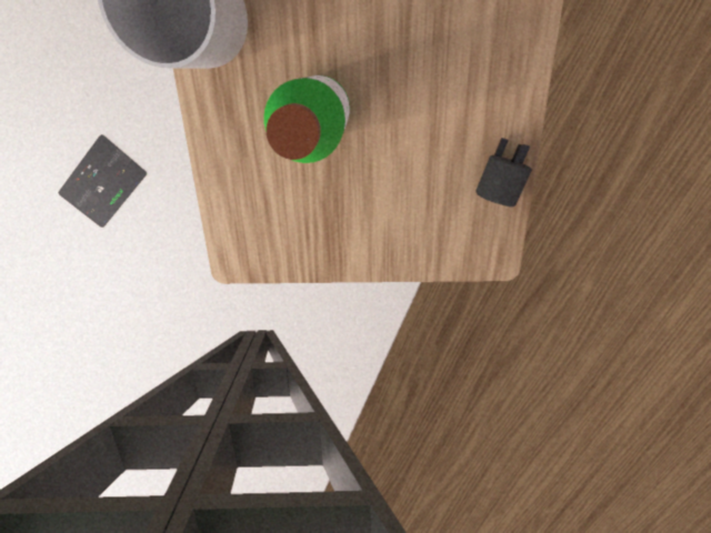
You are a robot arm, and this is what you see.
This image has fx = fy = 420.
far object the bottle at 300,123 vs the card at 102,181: The card.
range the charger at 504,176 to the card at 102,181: 39.5 cm.
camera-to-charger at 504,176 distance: 38.4 cm.
